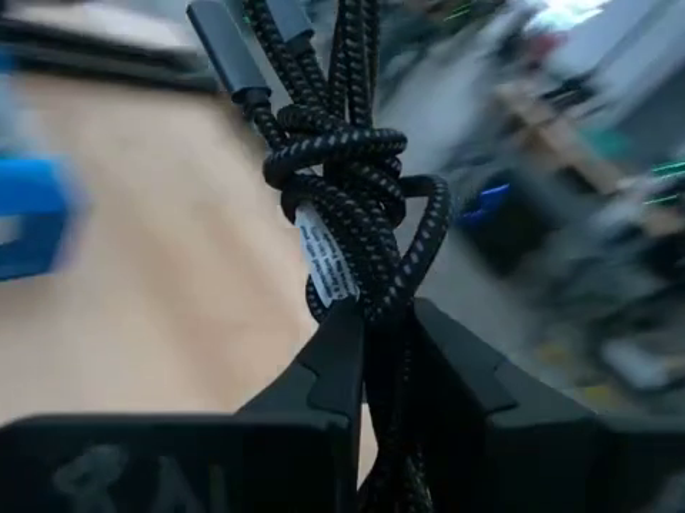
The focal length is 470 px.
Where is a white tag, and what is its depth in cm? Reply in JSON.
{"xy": [328, 270], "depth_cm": 11.4}
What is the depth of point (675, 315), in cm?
268.6
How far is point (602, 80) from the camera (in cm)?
299.2
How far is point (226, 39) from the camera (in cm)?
13.7
